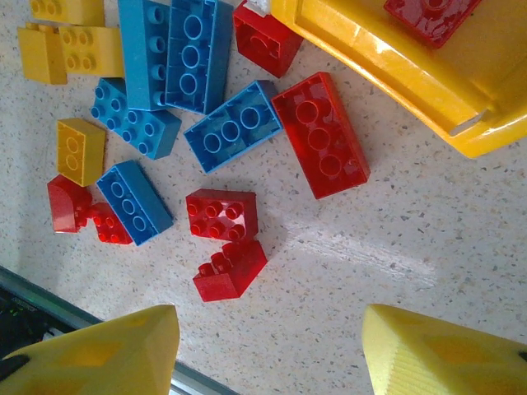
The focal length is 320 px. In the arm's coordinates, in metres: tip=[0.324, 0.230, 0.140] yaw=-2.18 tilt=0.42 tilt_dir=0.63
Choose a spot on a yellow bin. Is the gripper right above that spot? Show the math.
Yellow bin: at (387, 70)
Spot straight below the gripper: (347, 194)
Error right in the image ~ 0.020 m
Error up in the image ~ 0.071 m
Image right, in the arm's axes = (cos(yaw), sin(yaw)) = (cos(-2.18), sin(-2.18)) = (-0.572, -0.820)
Image up, in the arm's axes = (-sin(yaw), cos(yaw)) = (0.820, -0.572)
Move = error right * image right + error up * image up = 0.020 * (-0.572, -0.820) + 0.071 * (0.820, -0.572) = (0.047, -0.057) m
Goal = tip + move = (0.324, 0.230) + (0.047, -0.057) = (0.371, 0.173) m
Distance to move = sqrt(0.047**2 + (-0.057)**2) = 0.074 m
Lined up (within 0.02 m)? 0.074 >= 0.02, so no
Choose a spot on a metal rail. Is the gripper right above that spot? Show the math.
Metal rail: at (49, 296)
Spot straight below the gripper: (347, 194)
Error right in the image ~ -0.361 m
Error up in the image ~ -0.180 m
Image right, in the arm's axes = (cos(yaw), sin(yaw)) = (cos(-2.18), sin(-2.18)) = (-0.572, -0.820)
Image up, in the arm's axes = (-sin(yaw), cos(yaw)) = (0.820, -0.572)
Move = error right * image right + error up * image up = -0.361 * (-0.572, -0.820) + (-0.180) * (0.820, -0.572) = (0.059, 0.399) m
Goal = tip + move = (0.324, 0.230) + (0.059, 0.399) = (0.383, 0.629) m
Distance to move = sqrt(0.059**2 + 0.399**2) = 0.403 m
Lined up (within 0.02 m)? 0.403 >= 0.02, so no
